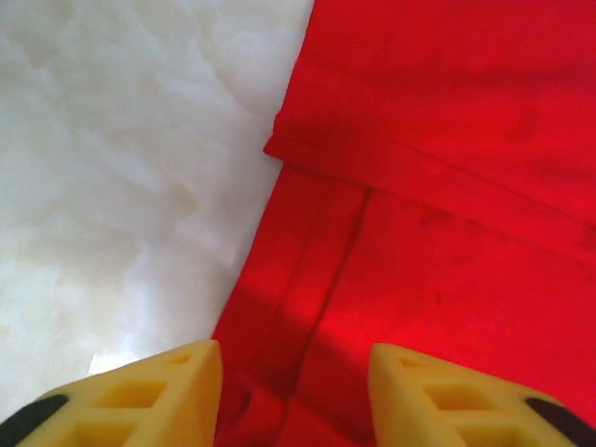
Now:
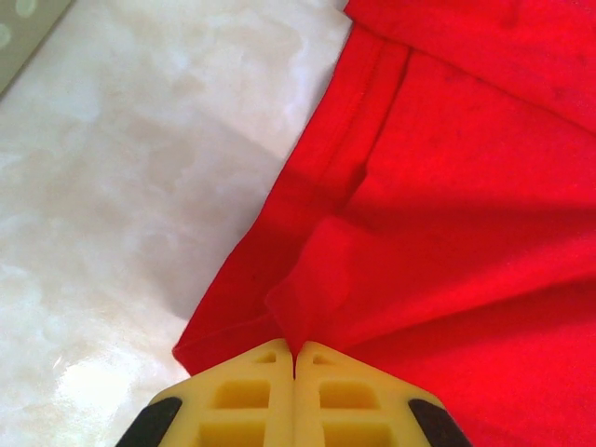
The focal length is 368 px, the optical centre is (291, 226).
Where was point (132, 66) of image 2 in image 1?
out of view
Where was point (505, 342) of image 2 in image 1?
out of view
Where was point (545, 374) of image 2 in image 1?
out of view
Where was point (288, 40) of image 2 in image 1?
[118, 247]
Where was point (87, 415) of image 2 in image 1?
out of view
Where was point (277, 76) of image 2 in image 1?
[108, 300]
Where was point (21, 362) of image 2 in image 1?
out of view
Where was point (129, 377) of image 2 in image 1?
out of view
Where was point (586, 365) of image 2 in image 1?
out of view
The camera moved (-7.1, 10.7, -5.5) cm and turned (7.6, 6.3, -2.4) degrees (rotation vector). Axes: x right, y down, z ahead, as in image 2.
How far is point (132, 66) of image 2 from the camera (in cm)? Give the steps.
Match in image 1: out of view, so can't triangulate
Depth ≈ 15.4 cm
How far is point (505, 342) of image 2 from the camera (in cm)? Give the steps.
Match in image 1: out of view, so can't triangulate
Depth ≈ 16.5 cm
